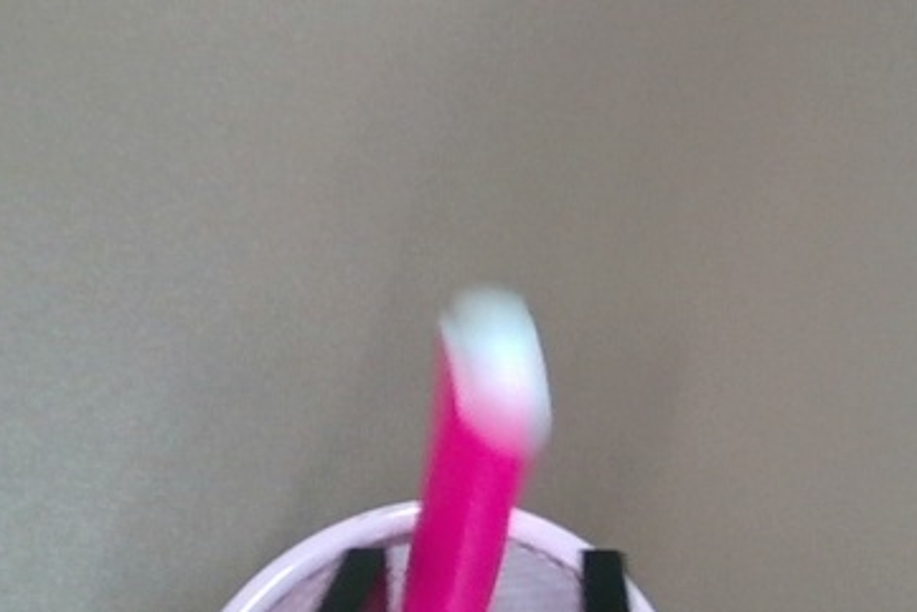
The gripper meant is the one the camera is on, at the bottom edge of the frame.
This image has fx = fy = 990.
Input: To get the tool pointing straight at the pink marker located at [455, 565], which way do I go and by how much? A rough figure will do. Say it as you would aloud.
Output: left zero centimetres and up one centimetre
